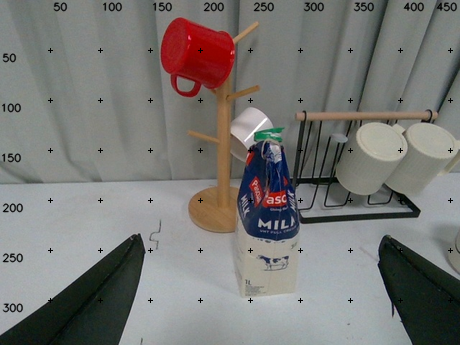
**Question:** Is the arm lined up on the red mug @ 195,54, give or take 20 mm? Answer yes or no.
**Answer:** no

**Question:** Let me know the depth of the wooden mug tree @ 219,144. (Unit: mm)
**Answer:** The distance from the camera to the wooden mug tree @ 219,144 comes out to 447 mm.

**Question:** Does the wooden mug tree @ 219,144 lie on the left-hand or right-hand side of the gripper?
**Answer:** To reach the wooden mug tree @ 219,144, the hand has to go left.

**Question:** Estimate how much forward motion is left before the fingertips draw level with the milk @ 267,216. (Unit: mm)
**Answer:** Counting only the direction the gripper points, the milk @ 267,216 is ahead of the jaw tips by 162 mm.

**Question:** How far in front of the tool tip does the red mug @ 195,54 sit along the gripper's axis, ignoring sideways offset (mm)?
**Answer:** The approach depth from the fingertips to the red mug @ 195,54 is about 278 mm.

